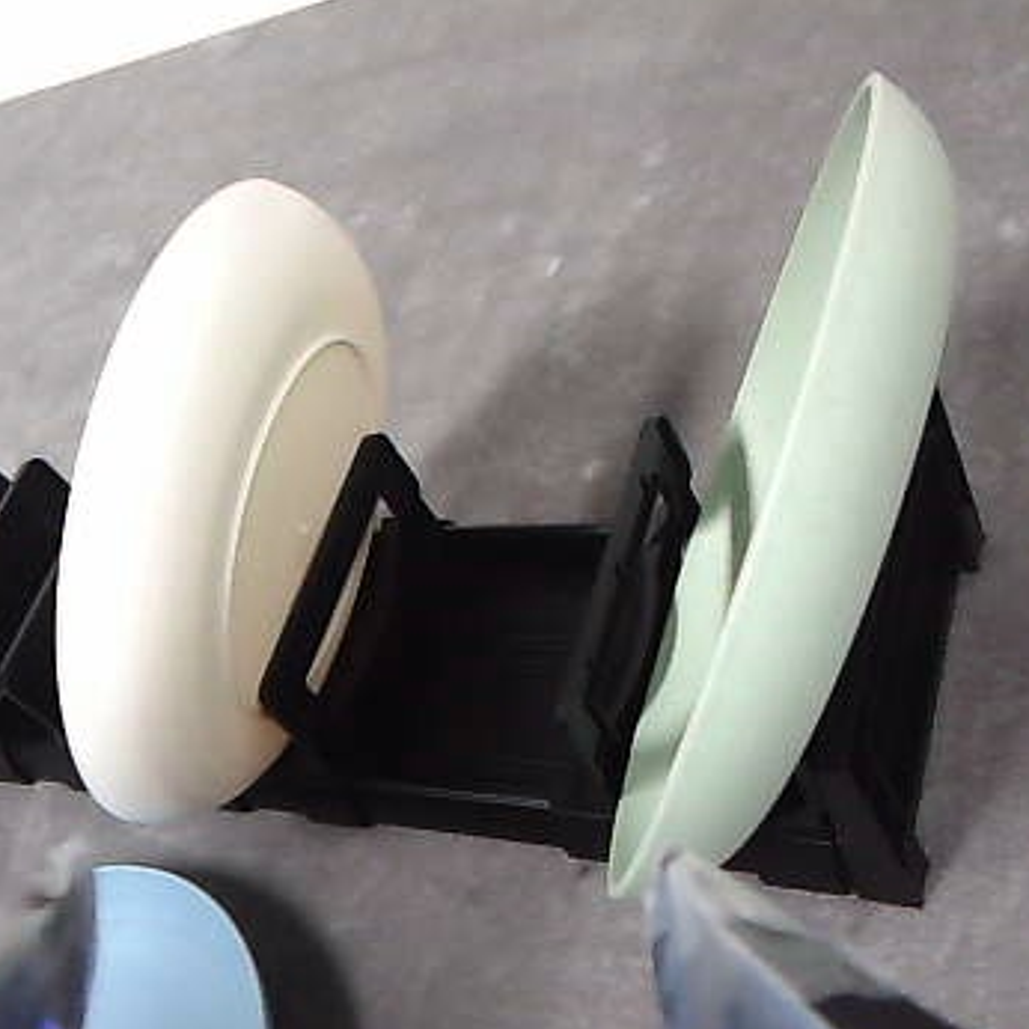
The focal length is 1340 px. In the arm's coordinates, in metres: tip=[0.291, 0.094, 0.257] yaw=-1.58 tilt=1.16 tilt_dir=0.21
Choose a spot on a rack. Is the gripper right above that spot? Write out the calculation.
Rack: pixel (474, 679)
Spot straight below the gripper: below the picture
Offset right in the picture ≈ -0.073 m
Offset up in the picture ≈ 0.226 m
Picture right, in the arm's axes = (cos(yaw), sin(yaw)) = (cos(-1.58), sin(-1.58)) = (-0.009, -1.000)
Picture up, in the arm's axes = (-sin(yaw), cos(yaw)) = (1.000, -0.009)
Move = offset right · picture right + offset up · picture up = -0.073 · (-0.009, -1.000) + 0.226 · (1.000, -0.009) = (0.227, 0.071) m
Goal = tip + move = (0.291, 0.094) + (0.227, 0.071) = (0.518, 0.165) m
Distance to move = √(0.227² + 0.071²) = 0.238 m
Lined up (within 0.02 m)? 0.238 ≥ 0.02, so no
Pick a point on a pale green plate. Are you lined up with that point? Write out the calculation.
Pale green plate: pixel (801, 489)
Spot straight below the gripper: below the picture
Offset right in the picture ≈ 0.049 m
Offset up in the picture ≈ 0.107 m
Picture right, in the arm's axes = (cos(yaw), sin(yaw)) = (cos(-1.58), sin(-1.58)) = (-0.009, -1.000)
Picture up, in the arm's axes = (-sin(yaw), cos(yaw)) = (1.000, -0.009)
Move = offset right · picture right + offset up · picture up = 0.049 · (-0.009, -1.000) + 0.107 · (1.000, -0.009) = (0.107, -0.050) m
Goal = tip + move = (0.291, 0.094) + (0.107, -0.050) = (0.398, 0.044) m
Distance to move = √(0.107² + (-0.050)²) = 0.118 m
Lined up (within 0.02 m)? 0.118 ≥ 0.02, so no
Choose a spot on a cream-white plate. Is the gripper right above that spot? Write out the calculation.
Cream-white plate: pixel (221, 530)
Spot straight below the gripper: below the picture
Offset right in the picture ≈ -0.092 m
Offset up in the picture ≈ 0.182 m
Picture right, in the arm's axes = (cos(yaw), sin(yaw)) = (cos(-1.58), sin(-1.58)) = (-0.009, -1.000)
Picture up, in the arm's axes = (-sin(yaw), cos(yaw)) = (1.000, -0.009)
Move = offset right · picture right + offset up · picture up = -0.092 · (-0.009, -1.000) + 0.182 · (1.000, -0.009) = (0.183, 0.090) m
Goal = tip + move = (0.291, 0.094) + (0.183, 0.090) = (0.474, 0.184) m
Distance to move = √(0.183² + 0.090²) = 0.204 m
Lined up (within 0.02 m)? 0.204 ≥ 0.02, so no
